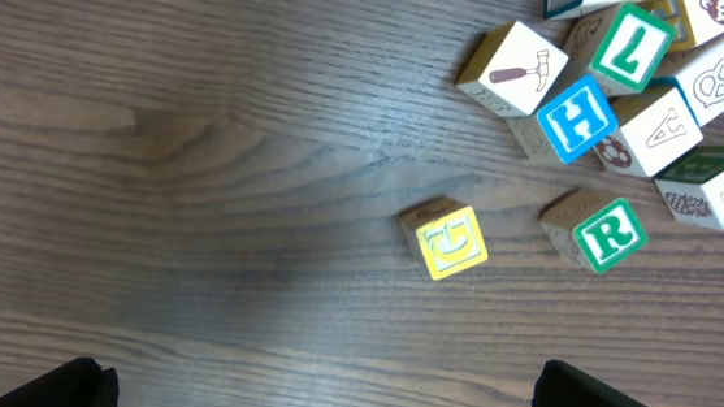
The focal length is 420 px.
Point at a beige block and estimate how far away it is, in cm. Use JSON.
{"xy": [511, 72], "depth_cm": 18.9}
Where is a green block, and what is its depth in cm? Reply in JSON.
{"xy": [610, 234], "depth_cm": 20.9}
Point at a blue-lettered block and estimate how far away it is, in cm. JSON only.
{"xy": [572, 122], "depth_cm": 19.4}
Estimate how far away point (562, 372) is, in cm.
8.5
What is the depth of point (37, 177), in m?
0.222
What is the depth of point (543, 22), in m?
0.212
